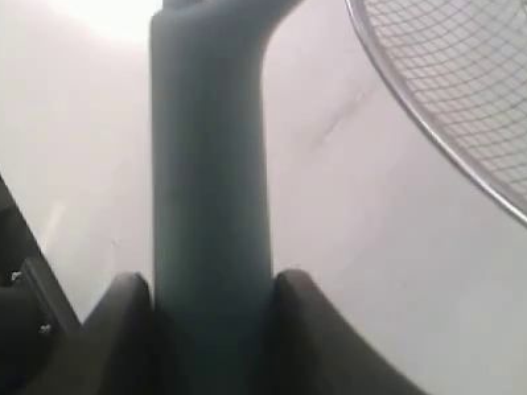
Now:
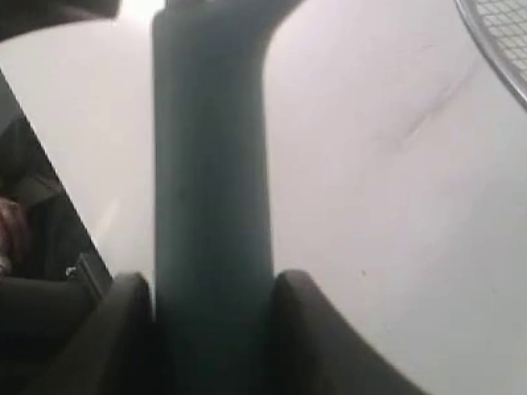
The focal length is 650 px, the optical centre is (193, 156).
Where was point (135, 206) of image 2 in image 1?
[78, 211]
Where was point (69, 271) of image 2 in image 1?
[15, 276]
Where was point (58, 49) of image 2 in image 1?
[4, 54]
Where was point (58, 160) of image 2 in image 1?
[6, 165]
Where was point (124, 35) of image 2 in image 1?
[66, 39]
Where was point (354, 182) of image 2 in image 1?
[276, 185]
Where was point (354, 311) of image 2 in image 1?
hidden
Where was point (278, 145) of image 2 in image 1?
hidden
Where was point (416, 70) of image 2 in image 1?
[330, 76]
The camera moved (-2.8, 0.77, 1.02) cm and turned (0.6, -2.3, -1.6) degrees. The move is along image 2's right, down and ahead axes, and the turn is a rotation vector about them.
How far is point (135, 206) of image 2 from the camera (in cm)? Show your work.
In image 1: (78, 211)
Lens distortion: small
Without the rotation = (78, 211) rotated by (-0.6, 2.3, 1.6) degrees = (103, 215)
Parallax in x = 103 - 135 = -32 px
Pixels from centre = 103 - 193 = -90 px
Depth = (focal length × move right - pixels from centre × move ahead) / parallax = (650 × (-2.8) - (-90) × 1.02) / (-32) = (-1820 - (-91.8)) / (-32) = -1728.2 / (-32) = 54.0 cm
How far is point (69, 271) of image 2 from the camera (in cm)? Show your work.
In image 1: (15, 276)
Lens distortion: small
Without the rotation = (15, 276) rotated by (-0.6, 2.3, 1.6) degrees = (39, 277)
Parallax in x = 39 - 69 = -30 px
Pixels from centre = 39 - 193 = -154 px
Depth = (focal length × move right - pixels from centre × move ahead) / parallax = (650 × (-2.8) - (-154) × 1.02) / (-30) = (-1820 - (-157.08)) / (-30) = -1662.92 / (-30) = 55.4 cm
